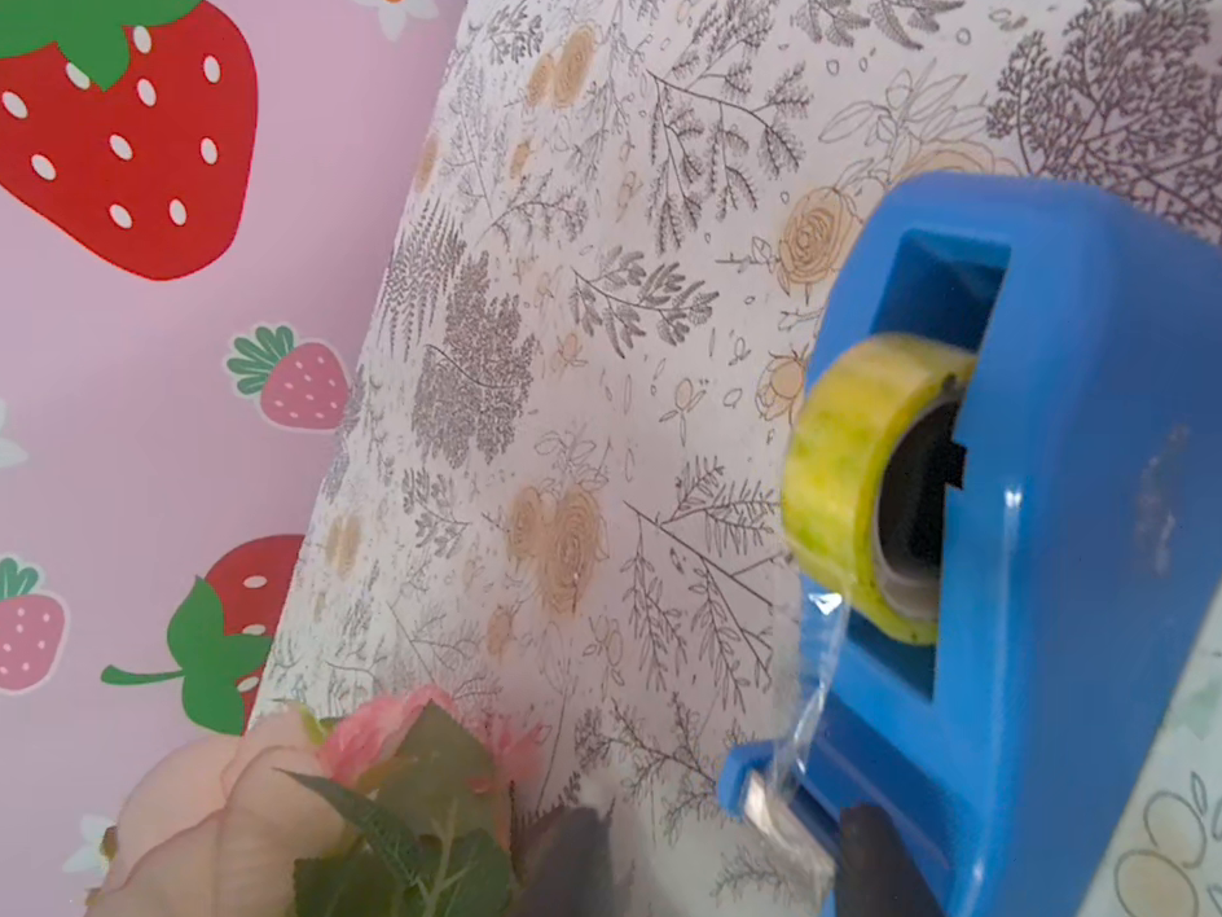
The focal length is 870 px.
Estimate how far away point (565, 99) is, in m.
0.413
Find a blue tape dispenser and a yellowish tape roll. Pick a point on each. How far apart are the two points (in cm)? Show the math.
Blue tape dispenser: pixel (1042, 411), depth ≈ 11.6 cm
Yellowish tape roll: pixel (861, 492), depth ≈ 12.2 cm
Difference across the image ≈ 2.6 cm
Depth difference = 12.2 - 11.6 = 0.6 cm
Distance = √(difference across the image² + depth difference²) = √(2.6² + 0.6²) = 2.7 cm
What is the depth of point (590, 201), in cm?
36.5
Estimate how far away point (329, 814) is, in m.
0.244
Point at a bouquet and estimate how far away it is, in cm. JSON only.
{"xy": [310, 864], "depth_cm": 24.2}
